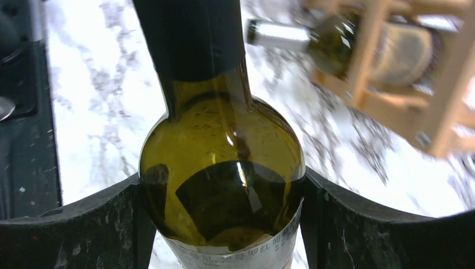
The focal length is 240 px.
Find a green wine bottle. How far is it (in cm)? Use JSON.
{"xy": [222, 166], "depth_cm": 8.5}
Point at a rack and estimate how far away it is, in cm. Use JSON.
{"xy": [423, 116], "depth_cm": 16.9}
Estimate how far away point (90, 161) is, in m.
0.272
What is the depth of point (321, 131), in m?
0.336
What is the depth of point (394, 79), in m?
0.282
